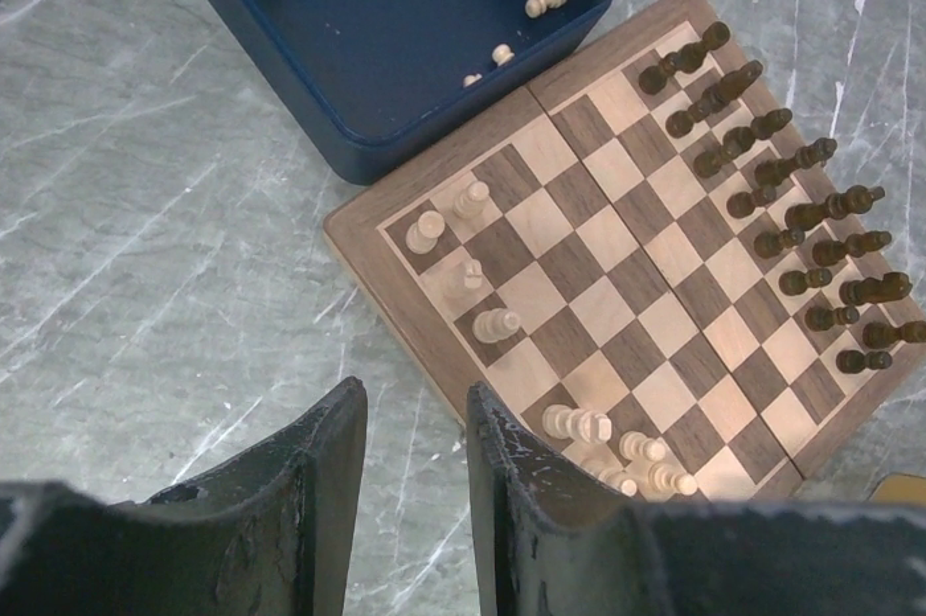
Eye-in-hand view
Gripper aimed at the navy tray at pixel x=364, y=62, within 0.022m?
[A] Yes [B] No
B
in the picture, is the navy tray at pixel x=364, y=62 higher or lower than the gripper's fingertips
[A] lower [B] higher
B
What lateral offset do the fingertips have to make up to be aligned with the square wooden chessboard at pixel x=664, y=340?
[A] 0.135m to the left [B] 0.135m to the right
B
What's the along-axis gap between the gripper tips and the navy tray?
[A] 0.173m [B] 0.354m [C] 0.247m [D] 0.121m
C
